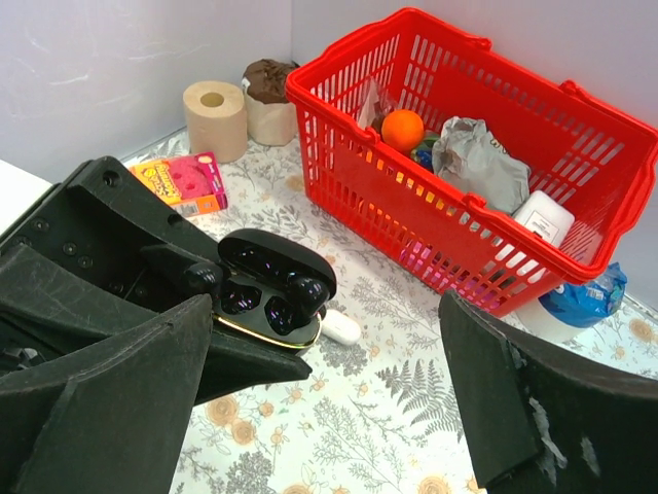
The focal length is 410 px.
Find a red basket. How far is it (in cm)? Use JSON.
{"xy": [590, 154], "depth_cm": 62.7}
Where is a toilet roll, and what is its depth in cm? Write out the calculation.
Pixel: (216, 112)
Edge pixels: (211, 81), (222, 161)
Size in pixels = sqrt((222 - 211)**2 + (161 - 81)**2) = 81 px
Real size ~ 14.1 cm
Distance = focal length * real size / size in pixels = 410 * 14.1 / 81 = 71.4 cm
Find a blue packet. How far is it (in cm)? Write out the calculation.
Pixel: (579, 306)
Edge pixels: (555, 316), (626, 280)
Size in pixels = sqrt((626 - 555)**2 + (316 - 280)**2) = 80 px
Real size ~ 10.6 cm
Distance = focal length * real size / size in pixels = 410 * 10.6 / 80 = 54.3 cm
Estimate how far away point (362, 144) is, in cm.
50.5
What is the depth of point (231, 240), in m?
0.166
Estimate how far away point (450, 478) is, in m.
0.515
